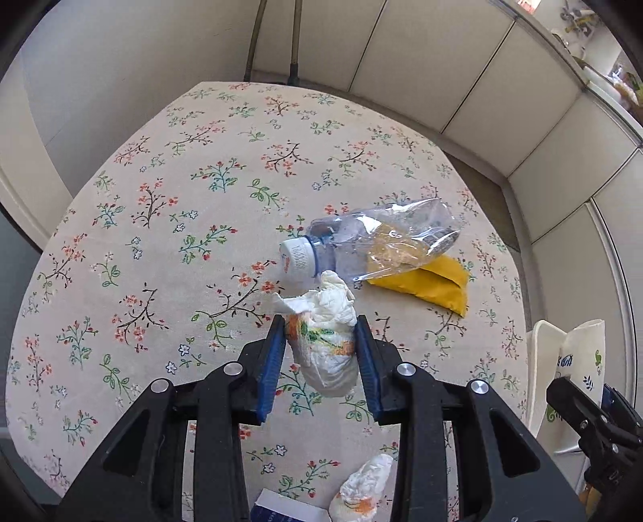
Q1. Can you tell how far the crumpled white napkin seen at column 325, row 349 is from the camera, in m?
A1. 0.102 m

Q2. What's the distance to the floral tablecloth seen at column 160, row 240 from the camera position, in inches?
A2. 7.4 in

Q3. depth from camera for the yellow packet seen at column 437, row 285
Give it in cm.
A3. 22.6 cm

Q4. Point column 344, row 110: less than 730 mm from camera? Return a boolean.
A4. True

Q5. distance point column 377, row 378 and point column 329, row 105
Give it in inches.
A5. 14.7 in

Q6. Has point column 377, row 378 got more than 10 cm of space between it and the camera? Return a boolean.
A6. False

